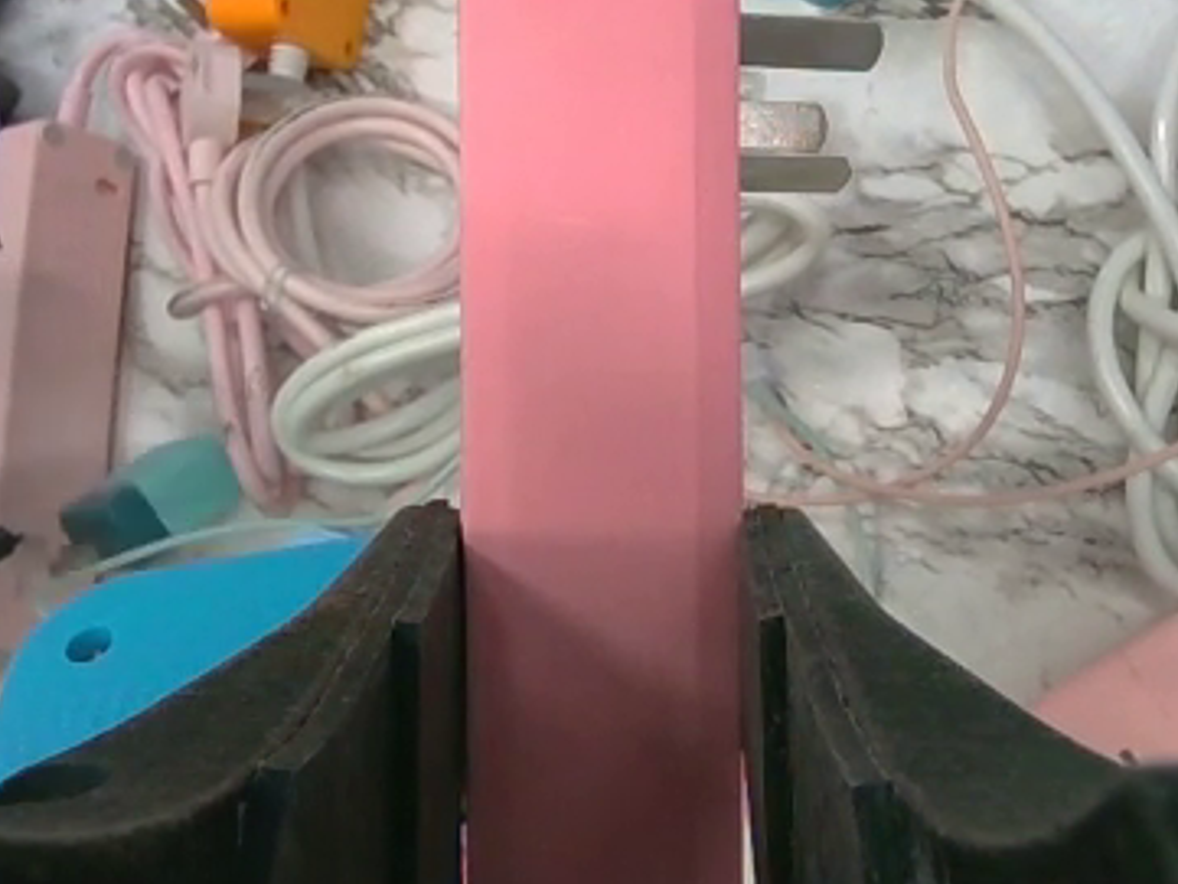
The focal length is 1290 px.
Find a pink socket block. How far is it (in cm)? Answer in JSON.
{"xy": [602, 311], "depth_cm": 13.1}
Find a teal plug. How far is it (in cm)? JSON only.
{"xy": [174, 490], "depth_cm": 42.3}
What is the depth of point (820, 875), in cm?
8.7
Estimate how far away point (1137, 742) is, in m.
0.281
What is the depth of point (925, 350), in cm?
37.4
